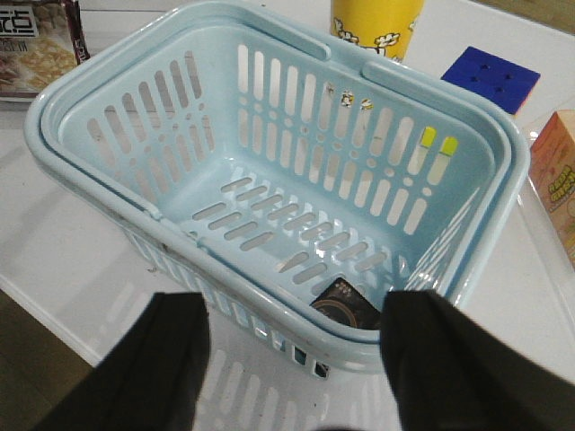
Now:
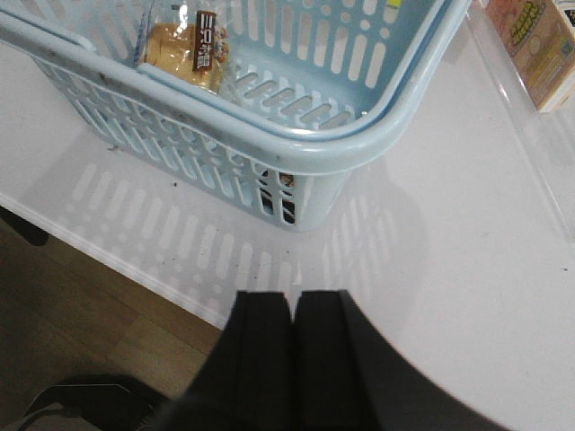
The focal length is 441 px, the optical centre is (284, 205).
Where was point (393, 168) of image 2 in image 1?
hidden
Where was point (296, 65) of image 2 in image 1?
[336, 201]
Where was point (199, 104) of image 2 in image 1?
[253, 288]
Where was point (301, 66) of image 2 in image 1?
[341, 203]
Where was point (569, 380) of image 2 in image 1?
out of view
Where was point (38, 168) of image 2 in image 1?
[78, 283]
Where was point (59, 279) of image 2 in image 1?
[69, 358]
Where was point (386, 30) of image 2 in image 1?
[429, 189]
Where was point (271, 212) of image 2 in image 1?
[302, 360]
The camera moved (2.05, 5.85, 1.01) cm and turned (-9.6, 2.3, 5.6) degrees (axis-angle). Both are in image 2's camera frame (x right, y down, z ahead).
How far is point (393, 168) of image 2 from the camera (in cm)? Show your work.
In image 1: hidden, so can't triangulate
Depth ≈ 43.0 cm
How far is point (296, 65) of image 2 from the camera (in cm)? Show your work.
In image 1: (336, 201)
Lens distortion: small
With the camera's turn undone = (336, 201) rotated by (9.6, -2.3, -5.6) degrees = (315, 122)
Parallax in y = 122 - 65 = 57 px
Pixels from centre = 122 - 205 = -83 px
Depth = (focal length · move down - pixels from centre · move ahead) / parallax = (441 · 5.85 - (-83) · 1.01) / 57 = (2579.85 - (-83.83)) / 57 = 2663.68 / 57 = 46.7 cm
